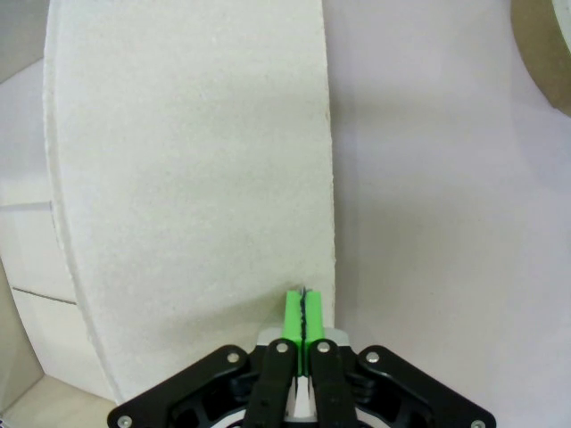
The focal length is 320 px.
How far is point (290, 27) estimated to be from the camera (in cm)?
12.2

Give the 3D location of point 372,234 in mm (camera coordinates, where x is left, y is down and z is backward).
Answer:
(-51, 8, -185)

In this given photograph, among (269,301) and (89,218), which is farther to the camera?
(269,301)

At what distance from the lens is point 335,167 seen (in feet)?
0.586

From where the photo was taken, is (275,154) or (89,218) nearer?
(89,218)

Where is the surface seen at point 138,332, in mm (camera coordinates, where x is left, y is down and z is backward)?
(64, 48, -122)

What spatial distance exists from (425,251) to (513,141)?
0.295ft

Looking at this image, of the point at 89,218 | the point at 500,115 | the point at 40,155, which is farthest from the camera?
the point at 40,155

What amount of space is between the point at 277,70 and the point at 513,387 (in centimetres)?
29.4

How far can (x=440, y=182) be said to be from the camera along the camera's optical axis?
0.170 m

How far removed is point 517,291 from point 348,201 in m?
0.139

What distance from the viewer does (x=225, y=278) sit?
5.27 inches

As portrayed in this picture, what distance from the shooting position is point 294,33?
124mm

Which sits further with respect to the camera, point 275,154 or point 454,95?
point 454,95

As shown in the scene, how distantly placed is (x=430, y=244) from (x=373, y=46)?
12.1cm

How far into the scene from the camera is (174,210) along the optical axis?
12.0 cm

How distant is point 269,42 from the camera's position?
12.0cm

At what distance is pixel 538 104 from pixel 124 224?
23.6cm

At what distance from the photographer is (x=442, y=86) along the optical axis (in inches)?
6.13

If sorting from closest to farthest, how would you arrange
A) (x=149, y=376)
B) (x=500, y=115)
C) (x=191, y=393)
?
1. (x=191, y=393)
2. (x=149, y=376)
3. (x=500, y=115)

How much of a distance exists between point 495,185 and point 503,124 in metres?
0.038

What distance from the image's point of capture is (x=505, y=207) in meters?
0.166

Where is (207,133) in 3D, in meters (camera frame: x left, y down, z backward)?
(0.031, -0.035, -0.119)
